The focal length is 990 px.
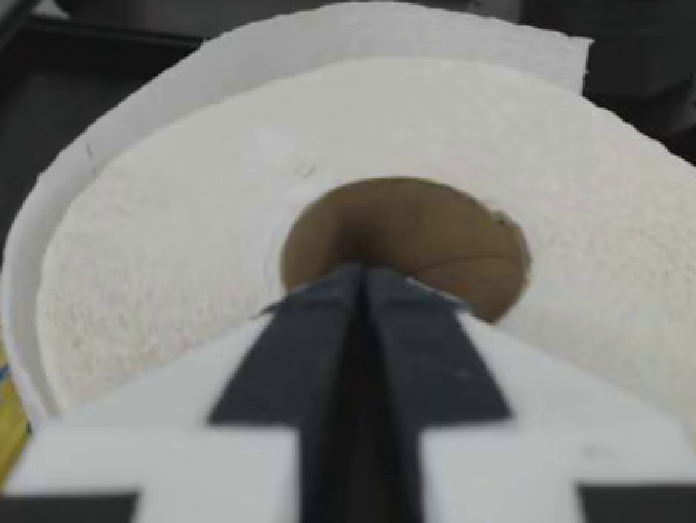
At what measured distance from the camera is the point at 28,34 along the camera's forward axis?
664mm

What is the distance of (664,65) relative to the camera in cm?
57.2

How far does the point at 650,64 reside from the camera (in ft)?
1.87

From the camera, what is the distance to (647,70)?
22.46 inches

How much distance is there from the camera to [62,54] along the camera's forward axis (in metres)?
0.66

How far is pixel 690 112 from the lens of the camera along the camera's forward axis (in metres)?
0.58

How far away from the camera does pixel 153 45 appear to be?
2.098 feet

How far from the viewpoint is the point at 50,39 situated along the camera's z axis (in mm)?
660
